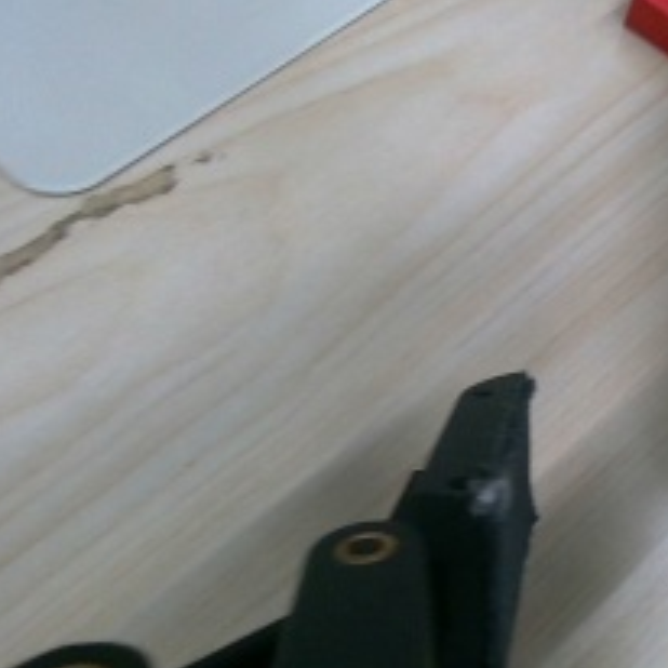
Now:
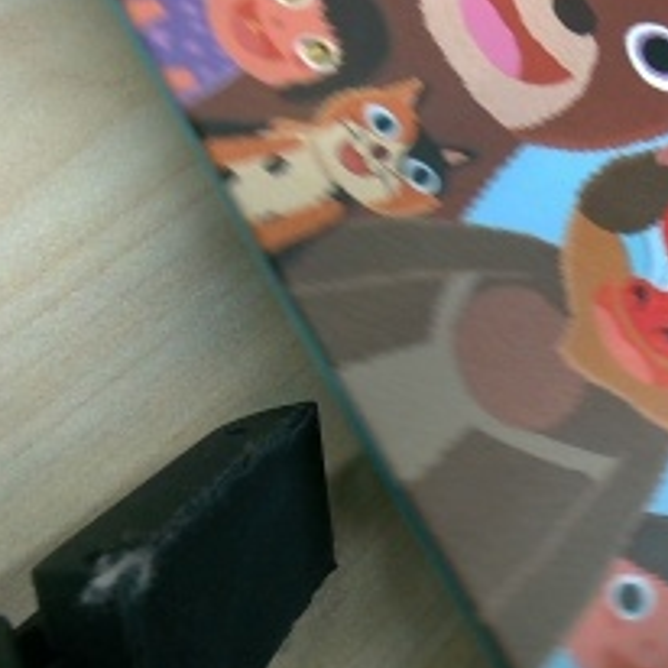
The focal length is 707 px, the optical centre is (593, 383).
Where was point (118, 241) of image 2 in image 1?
[510, 207]
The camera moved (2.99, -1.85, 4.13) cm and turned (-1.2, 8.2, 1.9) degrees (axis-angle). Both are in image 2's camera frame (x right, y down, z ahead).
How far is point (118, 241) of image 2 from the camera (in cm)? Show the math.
In image 1: (510, 207)
Lens distortion: small
With the camera's turn undone = (510, 207) rotated by (1.2, -8.2, -1.9) degrees = (398, 191)
Shift in x = 398 - 118 = 280 px
Pixels from centre = 398 - 593 = -195 px
Depth = (focal length * move right - pixels from centre * move ahead) / shift = (707 * 2.99 - (-195) * 4.13) / 280 = (2113.93 - (-805.35)) / 280 = 2919.28 / 280 = 10.4 cm
